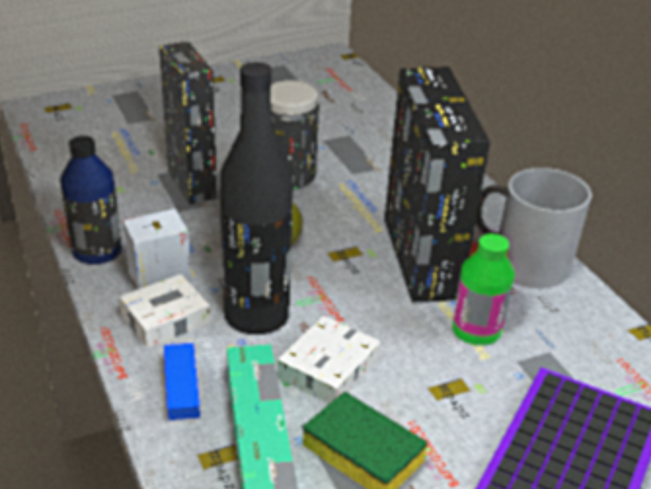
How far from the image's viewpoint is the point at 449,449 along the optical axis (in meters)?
0.90

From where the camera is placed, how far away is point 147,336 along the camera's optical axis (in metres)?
0.98

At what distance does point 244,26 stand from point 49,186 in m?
0.48

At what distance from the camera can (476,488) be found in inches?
33.28

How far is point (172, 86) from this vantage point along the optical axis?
1.16 metres

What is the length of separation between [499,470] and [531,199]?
1.294ft

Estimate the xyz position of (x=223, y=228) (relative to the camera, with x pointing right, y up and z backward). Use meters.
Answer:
(-0.107, 0.016, -0.960)

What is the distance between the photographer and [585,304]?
42.95 inches

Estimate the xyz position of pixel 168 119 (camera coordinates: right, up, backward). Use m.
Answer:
(-0.208, 0.165, -1.220)

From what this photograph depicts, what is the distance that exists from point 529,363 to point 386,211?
290mm

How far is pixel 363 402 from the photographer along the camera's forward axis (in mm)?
905

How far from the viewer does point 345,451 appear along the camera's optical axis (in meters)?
0.85

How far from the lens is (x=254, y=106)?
881mm

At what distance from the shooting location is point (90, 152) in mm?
1044

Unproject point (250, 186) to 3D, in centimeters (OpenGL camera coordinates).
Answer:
(-7.4, 5.7, -91.0)
